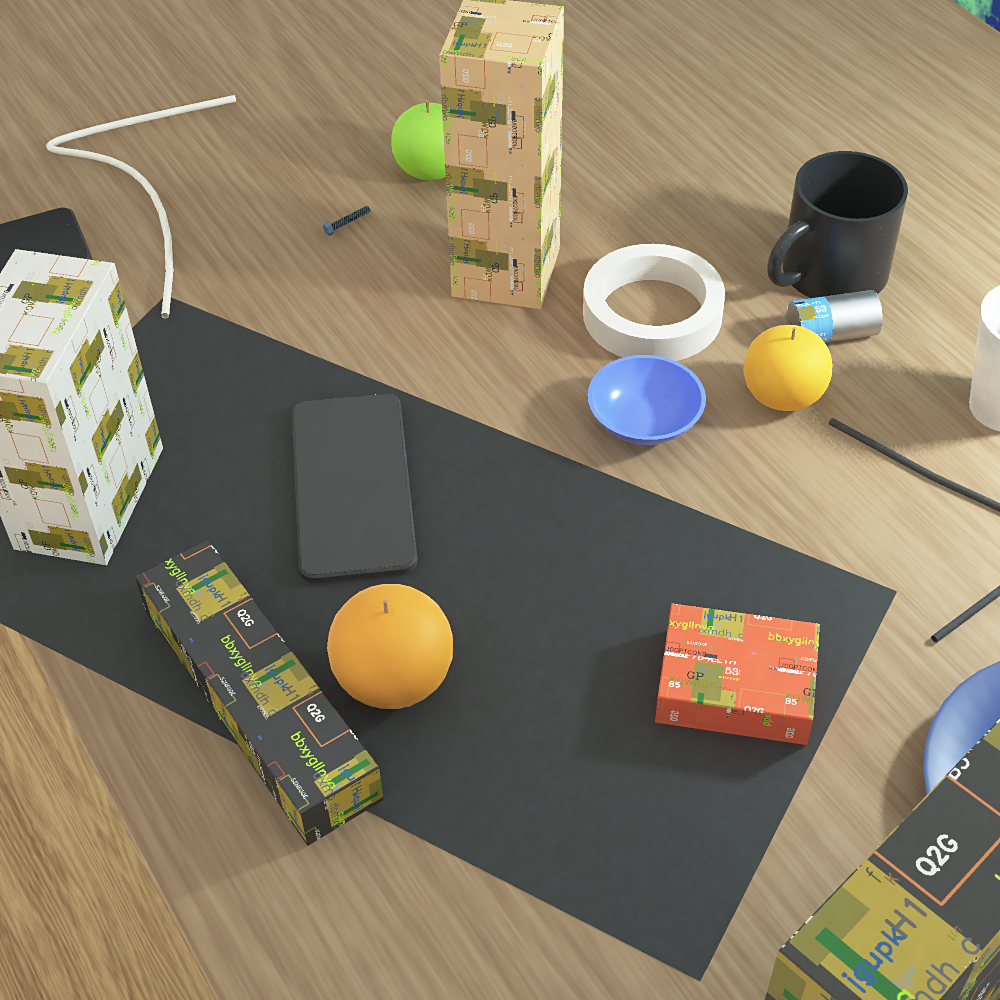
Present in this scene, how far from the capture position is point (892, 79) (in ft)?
4.48

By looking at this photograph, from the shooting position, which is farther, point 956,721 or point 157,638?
point 157,638

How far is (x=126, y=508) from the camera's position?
105.1 centimetres

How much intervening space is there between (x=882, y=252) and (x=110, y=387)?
556 mm

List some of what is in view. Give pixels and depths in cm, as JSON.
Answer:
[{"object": "bolt", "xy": [344, 220], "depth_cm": 124.6}]

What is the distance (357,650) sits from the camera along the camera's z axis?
91.5 cm

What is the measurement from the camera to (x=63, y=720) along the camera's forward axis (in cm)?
205.9

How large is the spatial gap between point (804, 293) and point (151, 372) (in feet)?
1.59

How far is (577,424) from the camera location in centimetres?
111.0

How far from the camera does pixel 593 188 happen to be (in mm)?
1277

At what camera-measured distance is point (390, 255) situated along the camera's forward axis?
122.8 cm

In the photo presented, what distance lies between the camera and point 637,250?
46.89 inches

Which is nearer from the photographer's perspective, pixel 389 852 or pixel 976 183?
pixel 389 852

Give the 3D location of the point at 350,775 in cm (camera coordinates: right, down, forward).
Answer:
(-8.3, 15.3, 88.7)

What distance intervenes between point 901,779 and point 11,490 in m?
0.57

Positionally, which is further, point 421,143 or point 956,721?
point 421,143

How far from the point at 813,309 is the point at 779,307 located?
0.171 ft

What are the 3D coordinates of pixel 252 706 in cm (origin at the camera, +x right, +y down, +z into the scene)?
(-14.3, 11.9, 91.7)
